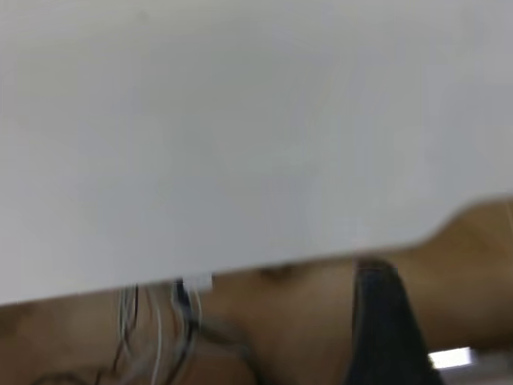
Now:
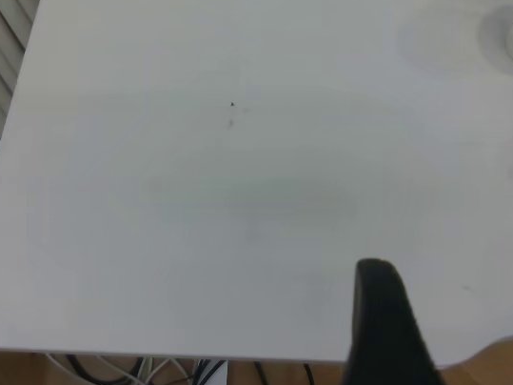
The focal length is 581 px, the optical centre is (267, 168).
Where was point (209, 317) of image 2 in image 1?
[169, 243]
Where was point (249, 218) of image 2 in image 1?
[192, 132]
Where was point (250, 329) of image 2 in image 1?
[213, 247]
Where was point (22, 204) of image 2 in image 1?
out of view
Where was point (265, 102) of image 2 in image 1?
out of view
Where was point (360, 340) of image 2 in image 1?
on the gripper
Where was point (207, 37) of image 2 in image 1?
out of view
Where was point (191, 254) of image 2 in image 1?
[137, 182]
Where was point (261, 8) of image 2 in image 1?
out of view
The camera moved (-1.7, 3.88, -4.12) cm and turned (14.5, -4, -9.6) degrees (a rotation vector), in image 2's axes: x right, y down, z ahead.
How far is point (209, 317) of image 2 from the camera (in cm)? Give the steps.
Match in image 1: (169, 243)
Lens distortion: small
Corrected for the turn = (169, 243) rotated by (-14.5, 4, 9.6) degrees = (181, 383)
Parallax in y = 383 - 317 = 66 px
Pixels from centre = 383 - 168 = 215 px
Depth = (focal length · move down - pixels from centre · move ahead) / parallax = (581 · 3.88 - 215 · (-4.12)) / 66 = (2254.28 - (-885.8)) / 66 = 3140.08 / 66 = 47.6 cm
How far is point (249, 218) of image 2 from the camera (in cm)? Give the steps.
Match in image 1: (192, 132)
Lens distortion: small
Corrected for the turn = (192, 132) rotated by (-14.5, 4, 9.6) degrees = (227, 271)
Parallax in y = 271 - 218 = 53 px
Pixels from centre = 271 - 168 = 103 px
Depth = (focal length · move down - pixels from centre · move ahead) / parallax = (581 · 3.88 - 103 · (-4.12)) / 53 = (2254.28 - (-424.36)) / 53 = 2678.64 / 53 = 50.5 cm
